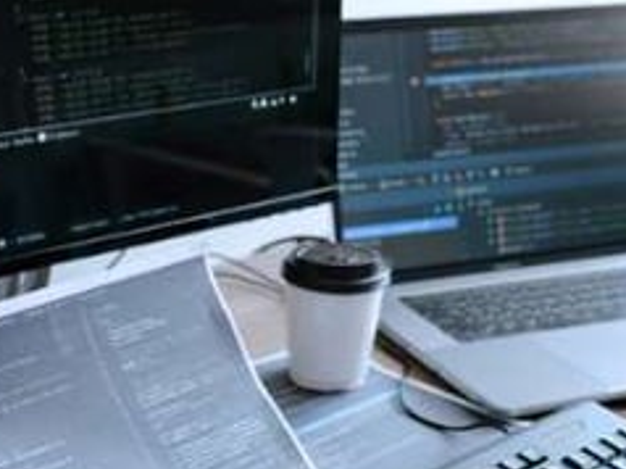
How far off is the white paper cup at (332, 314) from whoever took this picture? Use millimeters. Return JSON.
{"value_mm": 1001}

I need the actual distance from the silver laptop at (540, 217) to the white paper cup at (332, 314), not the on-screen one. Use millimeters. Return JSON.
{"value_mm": 310}

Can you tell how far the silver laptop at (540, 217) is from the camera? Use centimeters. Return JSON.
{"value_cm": 122.1}

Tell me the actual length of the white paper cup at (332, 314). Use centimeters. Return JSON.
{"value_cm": 9.4}

